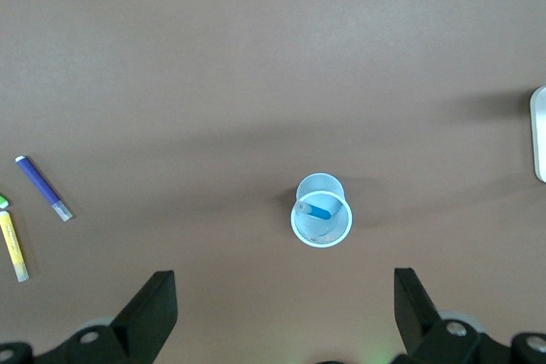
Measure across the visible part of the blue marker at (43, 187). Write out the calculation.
True span: about 13.1 cm
Opposite edges: (19, 157), (68, 218)
Apparent span = sqrt((68 - 19)^2 + (218 - 157)^2) = 78 px
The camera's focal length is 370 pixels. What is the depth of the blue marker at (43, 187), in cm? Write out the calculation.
Distance = focal length * true span / apparent span = 370 * 13.1 / 78 = 62.1 cm
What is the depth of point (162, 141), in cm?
62.6
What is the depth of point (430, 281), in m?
0.670
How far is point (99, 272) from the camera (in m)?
0.673
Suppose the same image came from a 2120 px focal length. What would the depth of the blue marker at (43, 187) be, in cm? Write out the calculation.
Distance = focal length * true span / apparent span = 2120 * 13.1 / 78 = 356.1 cm
